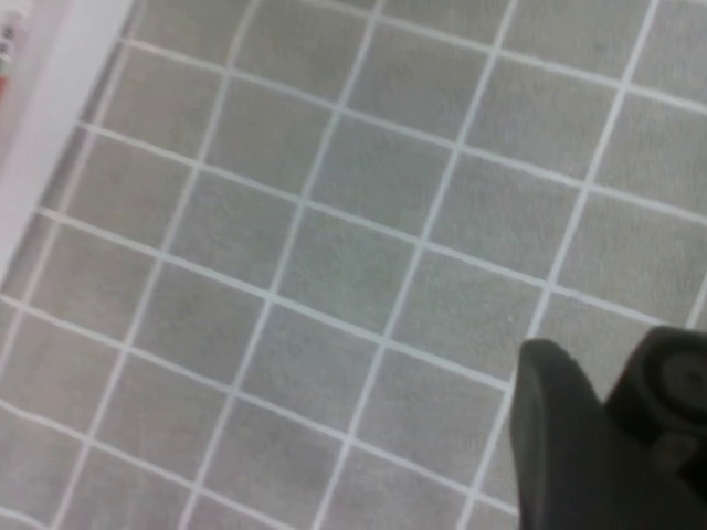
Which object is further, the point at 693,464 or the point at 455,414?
the point at 455,414

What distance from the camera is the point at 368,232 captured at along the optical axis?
255mm

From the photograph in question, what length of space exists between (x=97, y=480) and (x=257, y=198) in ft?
0.42

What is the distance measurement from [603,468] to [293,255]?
19.4 cm

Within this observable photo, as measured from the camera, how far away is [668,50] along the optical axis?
0.24m

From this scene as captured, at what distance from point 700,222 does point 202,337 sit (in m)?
0.19

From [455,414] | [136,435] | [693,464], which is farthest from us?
[136,435]

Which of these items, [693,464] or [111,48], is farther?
[111,48]

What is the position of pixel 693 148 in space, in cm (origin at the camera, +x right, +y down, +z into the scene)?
(12.3, -4.4, 23.8)

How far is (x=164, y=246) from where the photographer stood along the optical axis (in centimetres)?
26.9

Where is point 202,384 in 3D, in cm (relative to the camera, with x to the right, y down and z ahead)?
(-5.5, 4.4, 26.1)

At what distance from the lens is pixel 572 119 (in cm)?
24.7

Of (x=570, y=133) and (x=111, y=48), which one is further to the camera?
(x=111, y=48)

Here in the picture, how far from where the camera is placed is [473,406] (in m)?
0.24

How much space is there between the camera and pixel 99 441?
0.27 m

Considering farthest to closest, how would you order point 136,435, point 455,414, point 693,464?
1. point 136,435
2. point 455,414
3. point 693,464

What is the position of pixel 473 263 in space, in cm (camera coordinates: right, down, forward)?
(4.8, -0.3, 24.7)

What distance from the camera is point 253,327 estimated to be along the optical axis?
0.853 feet

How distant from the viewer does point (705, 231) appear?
0.23 m

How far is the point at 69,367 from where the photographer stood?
0.27m

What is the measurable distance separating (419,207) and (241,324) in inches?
3.25

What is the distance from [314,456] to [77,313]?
0.370 ft

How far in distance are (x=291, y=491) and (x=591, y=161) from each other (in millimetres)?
165
